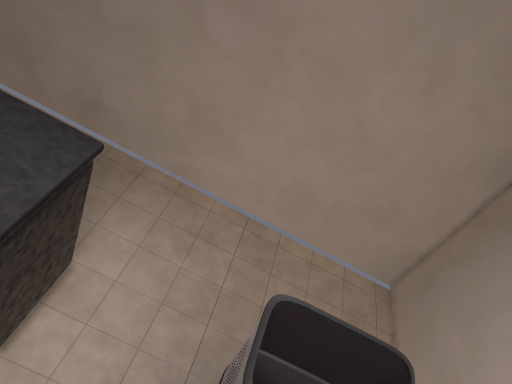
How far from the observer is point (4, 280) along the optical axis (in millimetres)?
1420

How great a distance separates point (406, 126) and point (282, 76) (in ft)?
2.80

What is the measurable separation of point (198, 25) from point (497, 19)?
1671 mm

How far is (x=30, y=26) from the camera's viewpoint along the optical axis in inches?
104.86

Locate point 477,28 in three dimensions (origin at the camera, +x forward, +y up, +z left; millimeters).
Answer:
(2080, 877, -1188)

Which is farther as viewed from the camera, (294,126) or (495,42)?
(294,126)

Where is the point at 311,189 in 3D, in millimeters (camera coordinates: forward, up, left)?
(2913, 19, -417)

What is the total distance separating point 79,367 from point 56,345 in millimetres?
159

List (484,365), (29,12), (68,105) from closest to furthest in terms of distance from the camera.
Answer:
1. (484,365)
2. (29,12)
3. (68,105)

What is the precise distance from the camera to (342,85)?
7.925 ft

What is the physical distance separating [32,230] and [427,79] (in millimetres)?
2179

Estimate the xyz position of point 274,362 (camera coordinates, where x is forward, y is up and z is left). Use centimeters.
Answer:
(93.5, -41.1, -4.5)

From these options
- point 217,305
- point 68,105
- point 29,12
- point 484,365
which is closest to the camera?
point 484,365

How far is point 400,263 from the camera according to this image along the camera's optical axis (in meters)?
3.13

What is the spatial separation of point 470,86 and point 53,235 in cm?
234.0

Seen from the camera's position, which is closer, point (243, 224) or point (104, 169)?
point (104, 169)

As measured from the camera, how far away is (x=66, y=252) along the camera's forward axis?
6.490 ft

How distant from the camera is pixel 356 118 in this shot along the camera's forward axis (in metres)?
2.52

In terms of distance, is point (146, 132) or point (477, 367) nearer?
point (477, 367)

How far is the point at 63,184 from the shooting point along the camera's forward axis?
1468 millimetres

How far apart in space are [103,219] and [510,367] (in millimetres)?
2423

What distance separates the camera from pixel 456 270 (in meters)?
2.61

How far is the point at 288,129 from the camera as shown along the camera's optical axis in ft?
8.77
